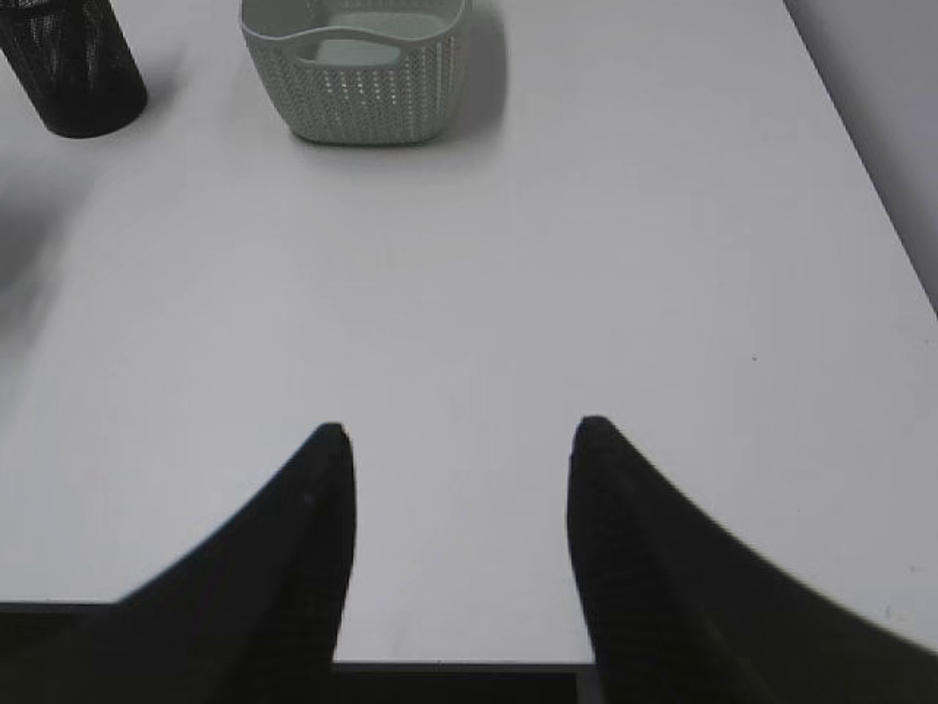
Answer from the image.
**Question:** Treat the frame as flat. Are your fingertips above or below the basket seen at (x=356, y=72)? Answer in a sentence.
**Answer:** The fingertips appear below the basket seen at (x=356, y=72) in the frame.

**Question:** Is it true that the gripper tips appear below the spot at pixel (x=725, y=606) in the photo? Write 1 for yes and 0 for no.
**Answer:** 0.

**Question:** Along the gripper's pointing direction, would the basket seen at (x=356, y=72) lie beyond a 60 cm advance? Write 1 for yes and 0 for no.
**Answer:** 0

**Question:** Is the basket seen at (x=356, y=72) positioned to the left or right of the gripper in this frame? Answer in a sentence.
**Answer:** Relative to my fingers, the basket seen at (x=356, y=72) is on my left.

